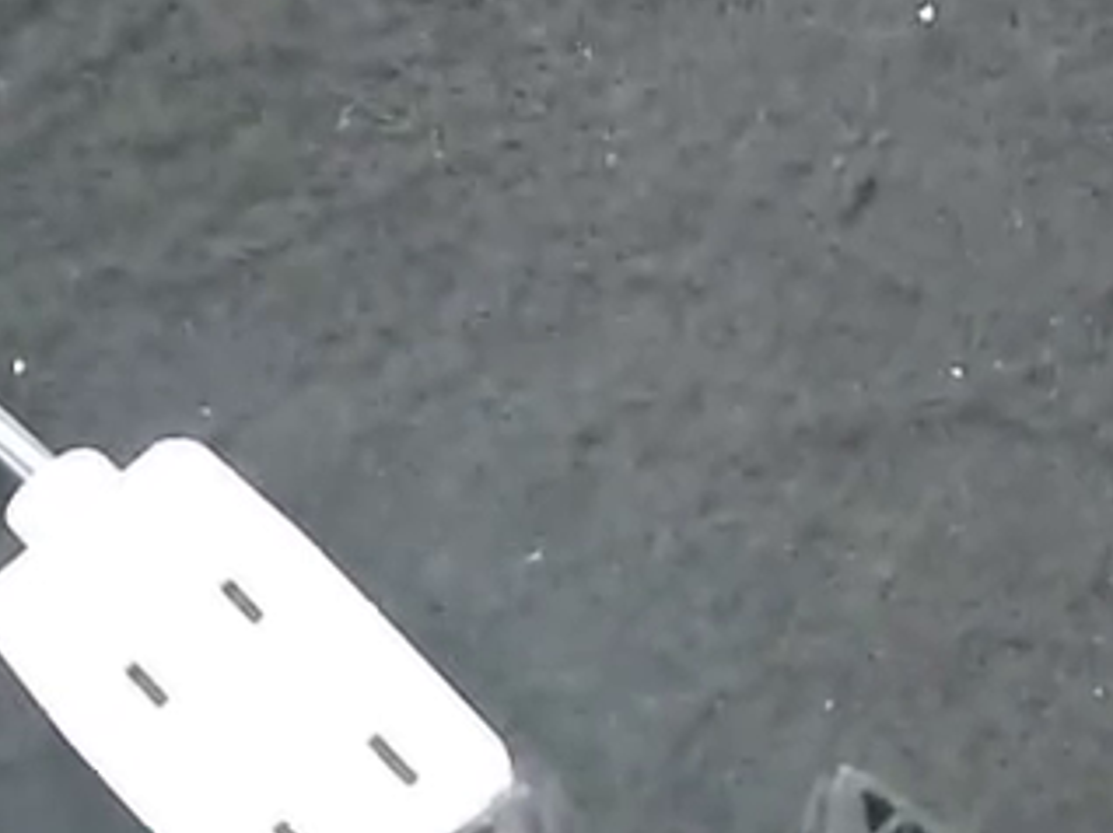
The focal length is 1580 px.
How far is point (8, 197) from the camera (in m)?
0.177
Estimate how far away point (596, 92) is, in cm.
18.6
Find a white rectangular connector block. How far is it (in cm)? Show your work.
Pixel: (218, 673)
Endpoints: (110, 783), (334, 572)
Apparent size = √((334 - 110)² + (783 - 572)²) = 308 px
True size ≈ 2.9 cm
Distance from the camera = focal length × true size / apparent size = 1580 × 2.9 / 308 = 14.9 cm
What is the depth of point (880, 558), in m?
0.180
